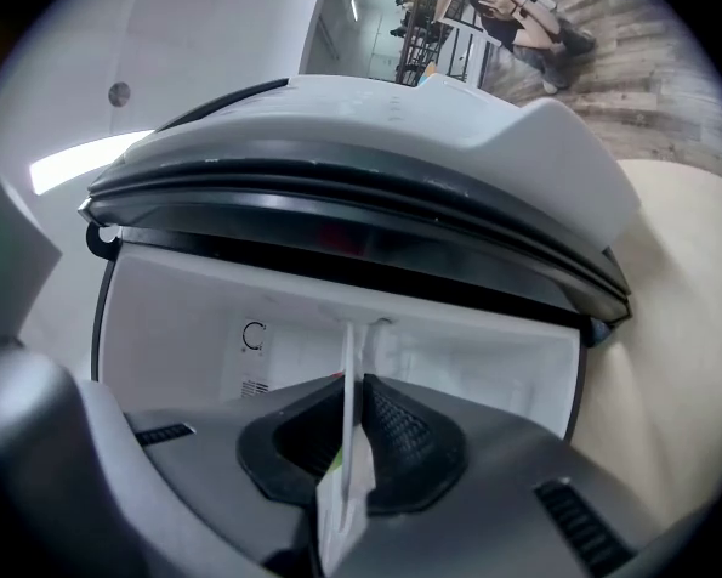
| camera proximity the spot at pixel 450,420 vs the spot at pixel 329,389 | spot at pixel 450,420 |
| which farther the spot at pixel 418,403 or the spot at pixel 367,316 | spot at pixel 367,316 |
| estimated depth of the spot at pixel 371,215 (centimeters) | 5.6 |
| point-to-point distance the spot at pixel 311,304–the spot at pixel 418,403 (centimeters) | 8.5 |
